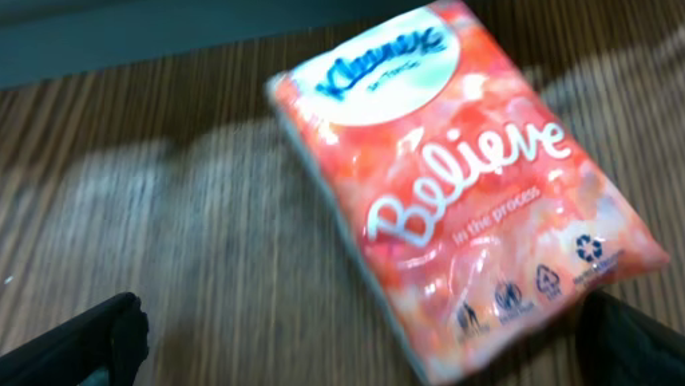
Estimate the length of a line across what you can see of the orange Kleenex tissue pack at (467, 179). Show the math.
Real size ≈ 7.1 cm
Edges: (381, 24), (547, 323)
Size in the image = √((547 − 381)² + (323 − 24)²) = 342 px
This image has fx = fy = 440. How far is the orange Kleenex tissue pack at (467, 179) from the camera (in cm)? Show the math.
Depth = focal length × real size ÷ size in the image = 440 × 7.1 ÷ 342 = 9.1 cm
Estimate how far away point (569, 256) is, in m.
0.08
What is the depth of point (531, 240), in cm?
8.0
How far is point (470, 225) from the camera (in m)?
0.08
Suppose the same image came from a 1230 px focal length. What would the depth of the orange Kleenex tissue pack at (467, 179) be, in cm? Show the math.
Depth = focal length × real size ÷ size in the image = 1230 × 7.1 ÷ 342 = 25.5 cm
